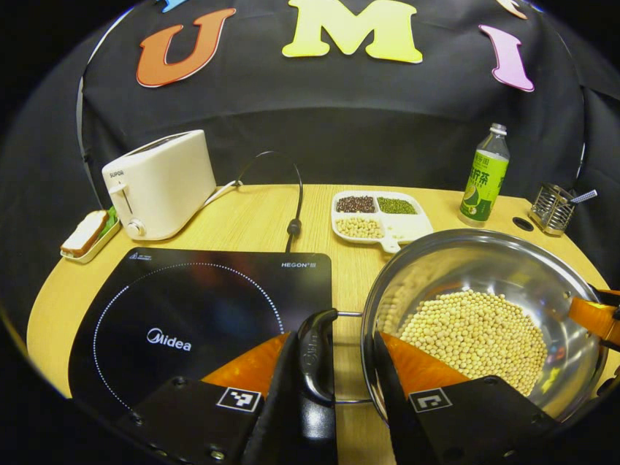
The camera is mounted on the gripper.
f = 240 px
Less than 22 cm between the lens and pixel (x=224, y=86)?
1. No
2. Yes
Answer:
1. No
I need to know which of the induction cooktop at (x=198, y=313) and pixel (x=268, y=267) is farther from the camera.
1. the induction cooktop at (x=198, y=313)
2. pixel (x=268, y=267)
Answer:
2. pixel (x=268, y=267)
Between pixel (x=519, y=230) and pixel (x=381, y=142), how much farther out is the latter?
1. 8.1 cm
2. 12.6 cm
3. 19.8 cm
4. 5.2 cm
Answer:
3. 19.8 cm
